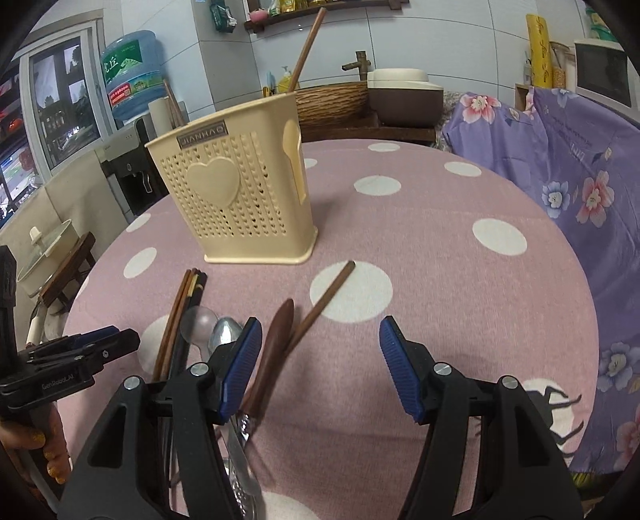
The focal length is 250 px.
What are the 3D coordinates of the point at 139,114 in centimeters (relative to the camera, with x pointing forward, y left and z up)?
(65.1, 72.4, 57.6)

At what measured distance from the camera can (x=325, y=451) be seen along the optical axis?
11.3 centimetres

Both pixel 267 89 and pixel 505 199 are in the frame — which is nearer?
pixel 505 199

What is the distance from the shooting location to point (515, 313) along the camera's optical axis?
153 mm

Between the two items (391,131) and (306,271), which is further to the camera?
(391,131)

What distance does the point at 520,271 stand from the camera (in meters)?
0.18

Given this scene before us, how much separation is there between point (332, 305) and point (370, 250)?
7.4 cm

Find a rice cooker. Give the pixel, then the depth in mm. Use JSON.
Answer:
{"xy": [404, 96], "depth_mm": 540}

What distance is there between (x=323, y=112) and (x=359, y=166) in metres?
0.43

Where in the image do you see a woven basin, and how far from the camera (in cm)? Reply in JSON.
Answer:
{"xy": [332, 104], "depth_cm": 68.2}

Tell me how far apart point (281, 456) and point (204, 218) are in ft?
0.72

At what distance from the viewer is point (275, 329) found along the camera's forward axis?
0.17 meters

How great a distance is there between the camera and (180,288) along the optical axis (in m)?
0.24

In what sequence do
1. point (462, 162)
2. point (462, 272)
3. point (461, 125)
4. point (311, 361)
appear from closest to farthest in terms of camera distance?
point (311, 361), point (462, 272), point (462, 162), point (461, 125)

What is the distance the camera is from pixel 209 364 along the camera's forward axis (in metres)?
0.08

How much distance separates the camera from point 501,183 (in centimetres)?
31.3

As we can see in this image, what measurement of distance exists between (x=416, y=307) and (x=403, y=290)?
0.067ft

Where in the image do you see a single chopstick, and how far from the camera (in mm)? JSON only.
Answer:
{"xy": [328, 292], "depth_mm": 206}

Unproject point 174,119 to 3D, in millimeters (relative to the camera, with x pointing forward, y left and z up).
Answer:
(664, 527, 501)

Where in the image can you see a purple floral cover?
(560, 160)

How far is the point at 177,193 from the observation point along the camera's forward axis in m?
0.21

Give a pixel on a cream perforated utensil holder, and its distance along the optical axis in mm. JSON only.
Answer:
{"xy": [236, 200], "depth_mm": 204}

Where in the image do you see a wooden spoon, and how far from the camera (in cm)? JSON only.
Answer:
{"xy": [276, 340], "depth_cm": 16.4}
